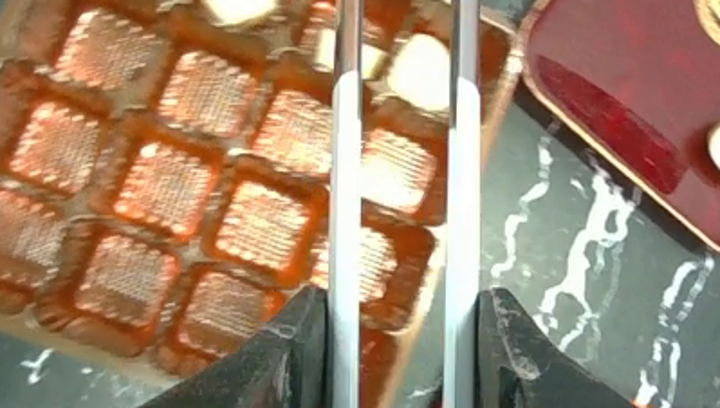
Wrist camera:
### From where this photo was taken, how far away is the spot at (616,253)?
37.6cm

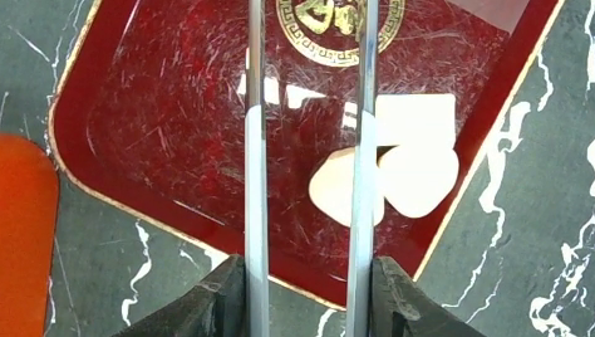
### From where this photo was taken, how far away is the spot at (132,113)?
24.5cm

